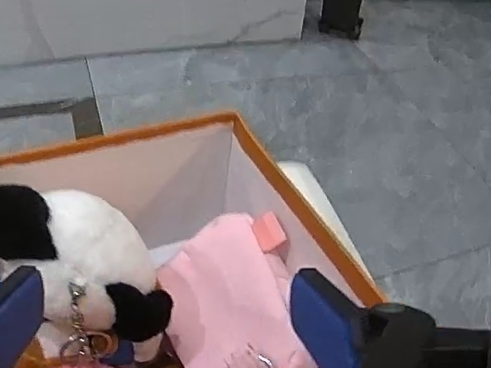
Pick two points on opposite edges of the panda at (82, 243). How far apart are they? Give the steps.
True size ≈ 6.8 cm
Edges: (49, 321), (102, 199)
Size in the image = √((102 - 49)² + (321 - 199)²) = 133 px
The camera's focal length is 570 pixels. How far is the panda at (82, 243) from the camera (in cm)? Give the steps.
Distance = focal length · true size / size in the image = 570 · 6.8 / 133 = 29.1 cm
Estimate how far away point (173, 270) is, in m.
0.356
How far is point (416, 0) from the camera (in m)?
1.924
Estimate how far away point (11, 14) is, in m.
1.367
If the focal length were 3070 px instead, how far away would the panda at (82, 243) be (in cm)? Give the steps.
Distance = focal length · true size / size in the image = 3070 · 6.8 / 133 = 157.0 cm
